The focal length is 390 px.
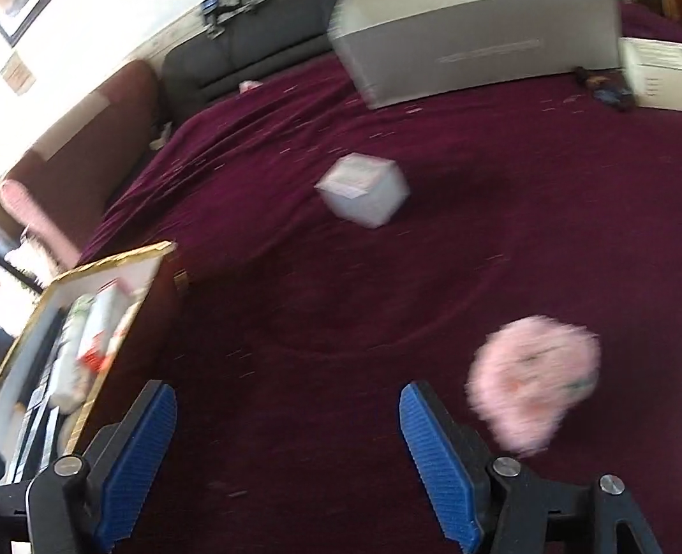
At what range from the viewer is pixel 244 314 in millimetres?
280

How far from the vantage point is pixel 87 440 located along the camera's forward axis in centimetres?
20.8

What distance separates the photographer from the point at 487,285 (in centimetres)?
21.6

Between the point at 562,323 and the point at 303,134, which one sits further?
the point at 303,134

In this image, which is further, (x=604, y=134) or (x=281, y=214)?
(x=281, y=214)

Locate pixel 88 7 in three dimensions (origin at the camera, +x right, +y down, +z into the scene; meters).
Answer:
(-1.199, -1.397, 1.327)

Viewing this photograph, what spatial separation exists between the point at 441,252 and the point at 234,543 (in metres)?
0.210

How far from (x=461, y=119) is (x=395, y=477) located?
1.000 ft

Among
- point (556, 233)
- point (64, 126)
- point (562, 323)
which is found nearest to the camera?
point (562, 323)

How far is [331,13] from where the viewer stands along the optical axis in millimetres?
1187

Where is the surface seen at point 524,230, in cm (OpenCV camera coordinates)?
(11.7, -3.0, 23.0)

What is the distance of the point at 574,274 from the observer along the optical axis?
0.643 feet

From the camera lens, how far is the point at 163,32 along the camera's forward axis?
1481 mm

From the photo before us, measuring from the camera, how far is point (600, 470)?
0.129m

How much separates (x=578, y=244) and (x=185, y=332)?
0.948ft

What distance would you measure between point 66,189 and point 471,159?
143.1 cm

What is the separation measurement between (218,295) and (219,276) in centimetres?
2.4

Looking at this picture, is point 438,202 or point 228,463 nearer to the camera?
point 228,463

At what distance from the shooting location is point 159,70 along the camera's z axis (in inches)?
64.03

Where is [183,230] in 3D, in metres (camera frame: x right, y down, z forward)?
(-0.172, -0.053, 0.408)

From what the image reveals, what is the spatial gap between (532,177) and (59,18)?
2.337 m

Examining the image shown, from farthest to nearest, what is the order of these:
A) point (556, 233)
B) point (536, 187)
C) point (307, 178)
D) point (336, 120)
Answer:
point (336, 120), point (307, 178), point (536, 187), point (556, 233)

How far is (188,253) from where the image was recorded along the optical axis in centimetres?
37.0
